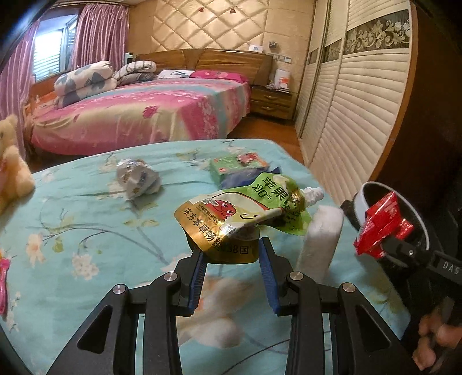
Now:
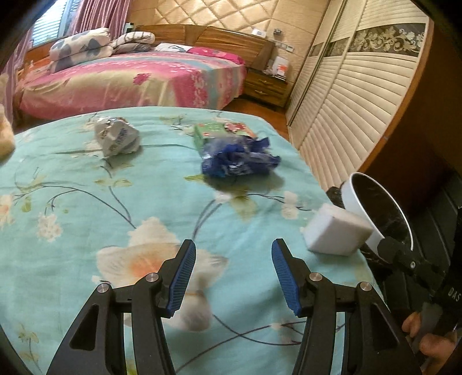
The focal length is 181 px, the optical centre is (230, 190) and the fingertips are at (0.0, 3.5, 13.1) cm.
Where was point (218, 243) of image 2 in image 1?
[244, 271]
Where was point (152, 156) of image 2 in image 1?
[174, 194]
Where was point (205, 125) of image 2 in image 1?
[220, 160]
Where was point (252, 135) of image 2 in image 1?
[264, 164]
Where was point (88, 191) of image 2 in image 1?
[118, 232]
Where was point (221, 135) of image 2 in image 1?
[236, 169]
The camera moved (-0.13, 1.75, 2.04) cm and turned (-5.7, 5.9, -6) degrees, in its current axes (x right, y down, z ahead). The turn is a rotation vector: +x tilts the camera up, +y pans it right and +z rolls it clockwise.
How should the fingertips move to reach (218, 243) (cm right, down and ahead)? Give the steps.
Same point in image 1: (244, 271)
Lens distortion: small
Corrected for the turn = (244, 271) rotated by (5.7, -5.9, 6) degrees = (218, 250)
Disparity in y = 250 − 243 = 7 px, too small to triangulate
Depth ≈ 15.6 cm
Right of the camera = (x − centre x) × depth ÷ focal length = (218 − 230) × 15.6 ÷ 181 = -1.0 cm
Down from the camera = (y − centre y) × depth ÷ focal length = (243 − 190) × 15.6 ÷ 181 = 4.6 cm
Offset = (right, down, depth) − fingertips = (-1.0, 4.6, 15.6) − (0.0, 3.5, 13.1) = (-1.0, 1.1, 2.5) cm
Between the fingers? no
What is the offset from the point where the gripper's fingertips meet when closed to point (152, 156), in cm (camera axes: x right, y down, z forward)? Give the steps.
Same point in image 1: (174, 194)
Lens distortion: too large to triangulate
Depth ≈ 22.7 cm
Right of the camera ≈ -10.6 cm
Down from the camera ≈ -4.7 cm
Offset = (right, down, depth) − fingertips = (-10.6, -4.7, 22.7) − (0.0, 3.5, 13.1) = (-10.6, -8.2, 9.6) cm
Between the fingers? no
